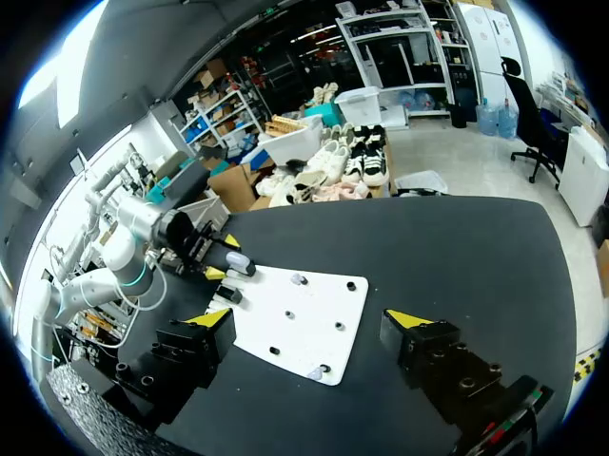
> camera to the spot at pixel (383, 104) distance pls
234.1 centimeters
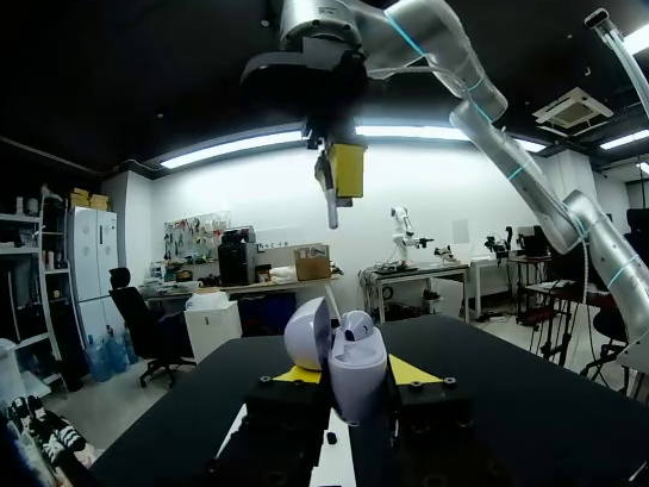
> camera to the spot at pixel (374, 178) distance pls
321.9 centimeters
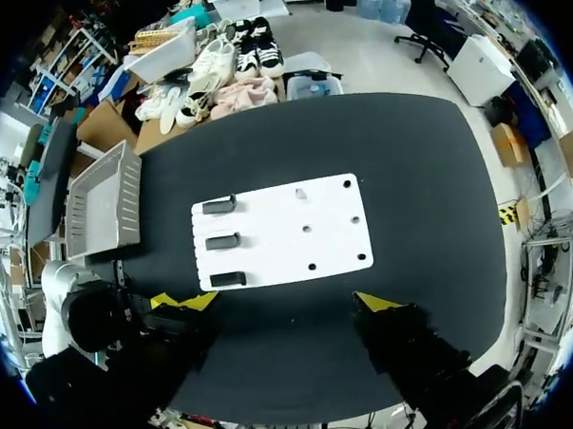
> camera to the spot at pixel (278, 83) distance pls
68.6 centimeters
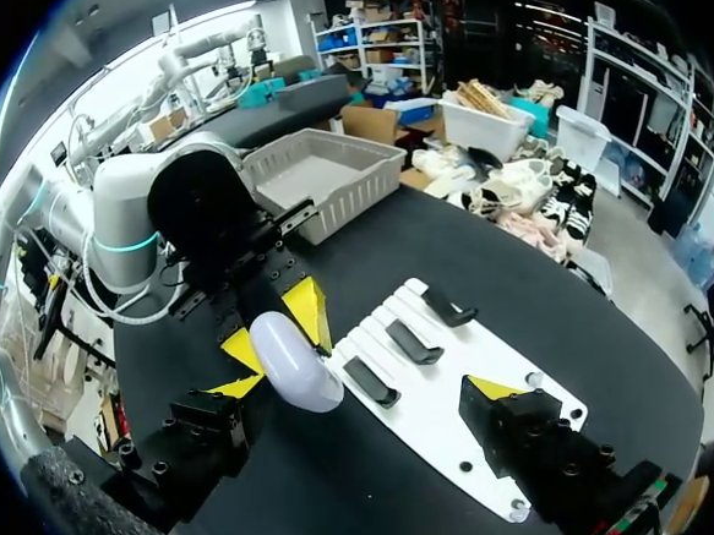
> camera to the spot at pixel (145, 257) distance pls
25.2 centimeters
